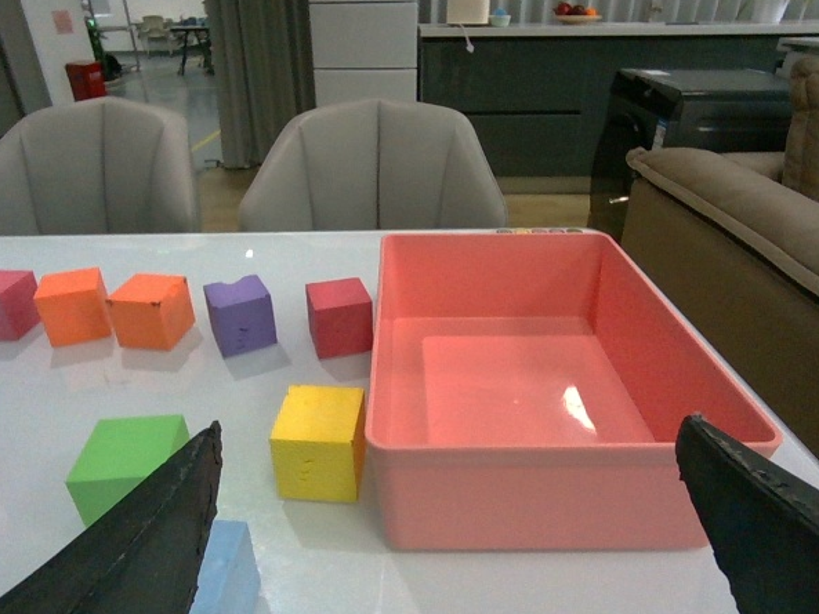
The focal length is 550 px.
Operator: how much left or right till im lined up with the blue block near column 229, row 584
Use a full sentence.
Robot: For the fingers to line up with the blue block near column 229, row 584, the hand should shift 9.1 cm left.
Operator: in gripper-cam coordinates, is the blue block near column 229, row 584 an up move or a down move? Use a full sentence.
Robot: In the wrist camera image, pointing straight at the blue block near column 229, row 584 requires the gripper to move down.
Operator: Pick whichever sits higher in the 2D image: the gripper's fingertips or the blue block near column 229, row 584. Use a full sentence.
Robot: In the 2D image, the gripper's fingertips appear higher than the blue block near column 229, row 584.
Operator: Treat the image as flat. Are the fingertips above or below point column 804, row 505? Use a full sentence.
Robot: The fingertips appear above point column 804, row 505 in the image.
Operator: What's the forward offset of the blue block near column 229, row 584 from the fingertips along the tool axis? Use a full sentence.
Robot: Measured along the approach axis, the fingertips are short of the blue block near column 229, row 584 by 10.7 cm.
